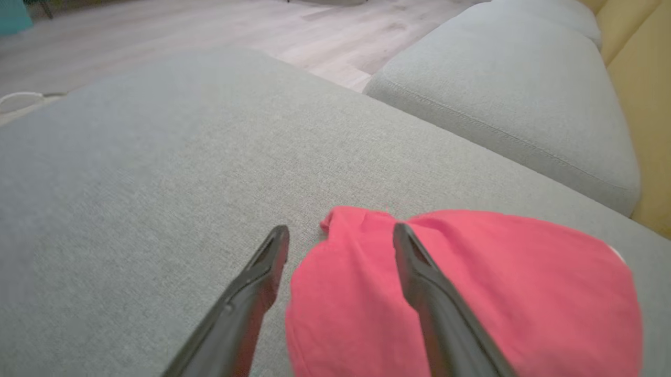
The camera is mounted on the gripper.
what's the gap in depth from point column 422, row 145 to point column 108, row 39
Approx. 0.915 metres.
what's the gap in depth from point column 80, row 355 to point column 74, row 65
Approx. 0.909 metres.
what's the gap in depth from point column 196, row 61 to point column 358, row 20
Approx. 1.362 metres.
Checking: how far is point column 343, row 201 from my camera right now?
Approx. 0.243 metres.
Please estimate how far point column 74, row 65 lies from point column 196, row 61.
Approx. 1.191 metres.
